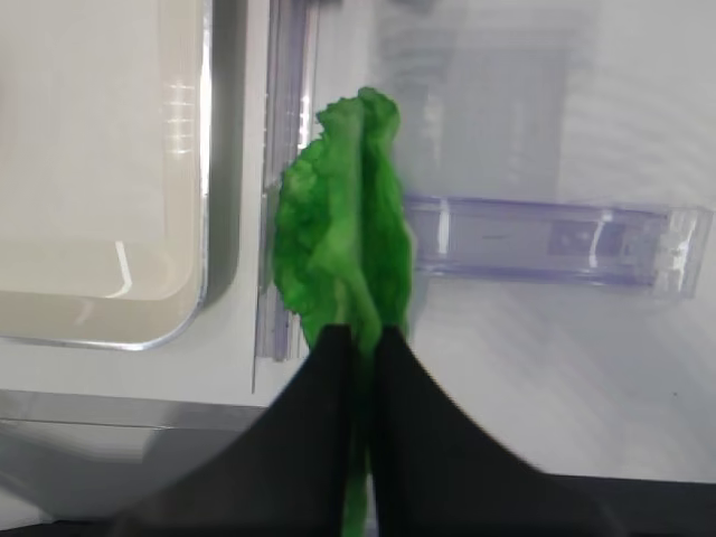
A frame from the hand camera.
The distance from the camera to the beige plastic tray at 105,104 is 8.3 inches.
